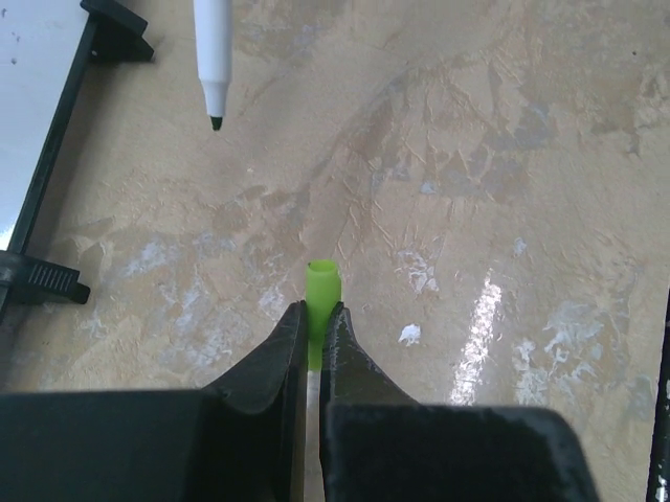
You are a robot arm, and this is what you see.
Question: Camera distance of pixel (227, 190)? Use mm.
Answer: I'd estimate 213 mm.

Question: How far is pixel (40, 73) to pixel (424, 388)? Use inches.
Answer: They're about 9.3 in apart.

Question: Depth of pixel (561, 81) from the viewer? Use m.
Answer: About 0.237 m.

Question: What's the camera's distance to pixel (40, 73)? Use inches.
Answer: Approximately 7.8 in.

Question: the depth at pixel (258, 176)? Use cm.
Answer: About 21.6 cm.

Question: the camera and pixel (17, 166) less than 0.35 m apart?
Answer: Yep.

